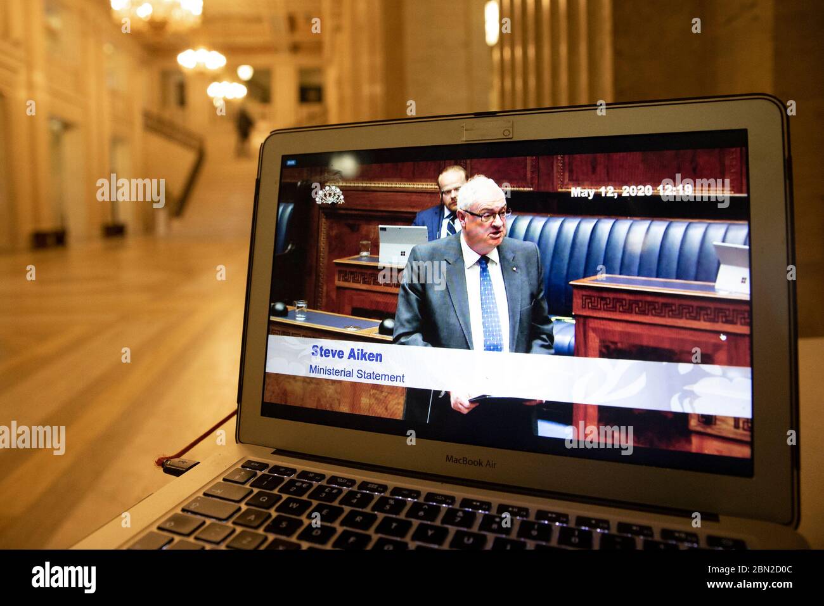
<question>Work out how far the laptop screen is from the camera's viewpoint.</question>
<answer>38 centimetres</answer>
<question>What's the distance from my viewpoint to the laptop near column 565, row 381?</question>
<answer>37 centimetres</answer>
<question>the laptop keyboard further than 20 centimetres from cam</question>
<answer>yep</answer>
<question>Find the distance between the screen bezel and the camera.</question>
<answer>36 centimetres</answer>
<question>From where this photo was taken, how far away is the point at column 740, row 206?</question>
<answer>35 centimetres</answer>
